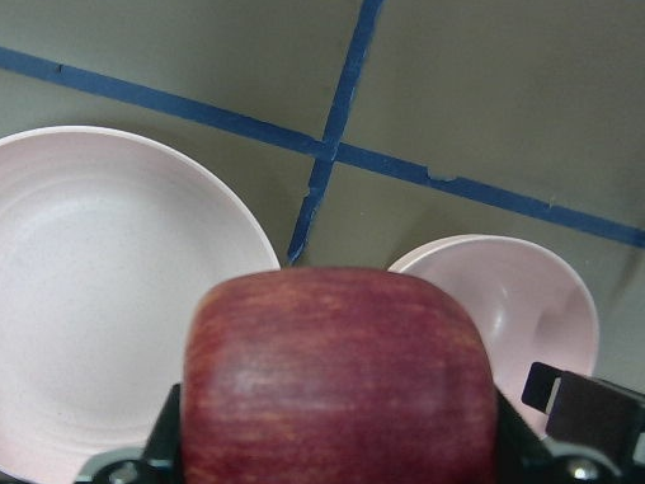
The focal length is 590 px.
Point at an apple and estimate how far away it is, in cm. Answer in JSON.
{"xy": [339, 396], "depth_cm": 11.9}
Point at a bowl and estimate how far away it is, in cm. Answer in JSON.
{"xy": [57, 258], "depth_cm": 31.3}
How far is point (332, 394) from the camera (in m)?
0.120
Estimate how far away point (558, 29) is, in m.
0.297
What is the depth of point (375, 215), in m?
0.320
